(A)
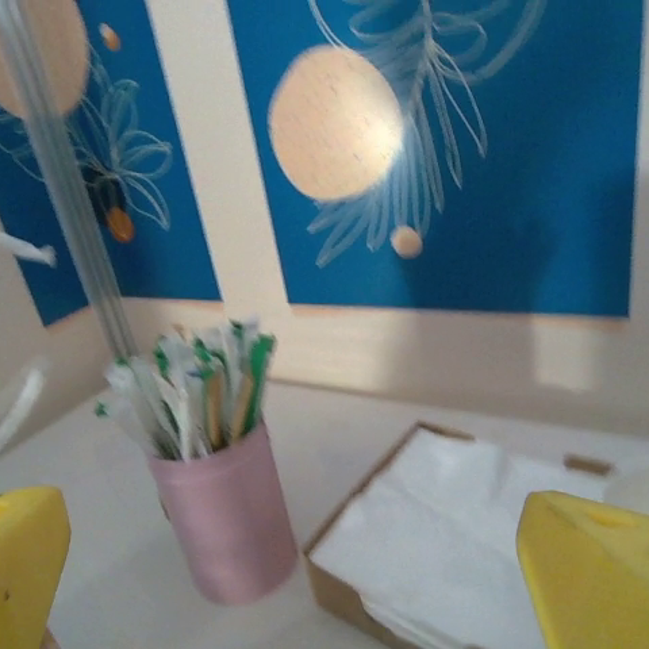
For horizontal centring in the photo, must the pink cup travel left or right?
right
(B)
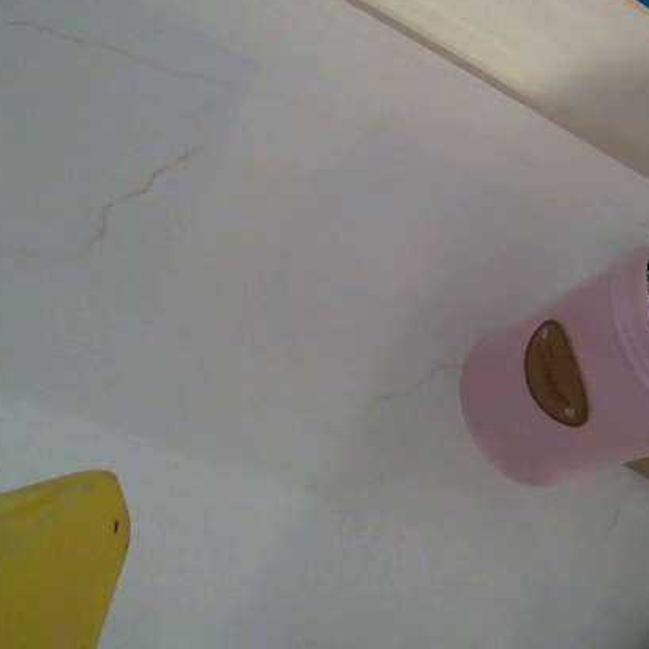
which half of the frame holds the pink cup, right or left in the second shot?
right
